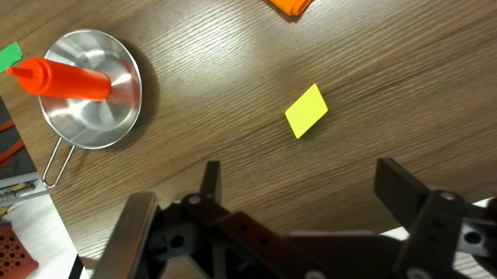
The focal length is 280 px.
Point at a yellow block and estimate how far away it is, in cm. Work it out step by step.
Position in the image: (308, 109)
Edge pixels: (290, 126), (321, 96)
Apparent span = √((321 − 290)² + (126 − 96)²) = 43 px
Actual span ≈ 4.4 cm
Distance from the camera = focal length × actual span ÷ apparent span = 280 × 4.4 ÷ 43 = 28.7 cm
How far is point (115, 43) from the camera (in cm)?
32.3
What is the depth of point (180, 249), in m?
0.12
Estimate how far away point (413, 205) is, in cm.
12.6
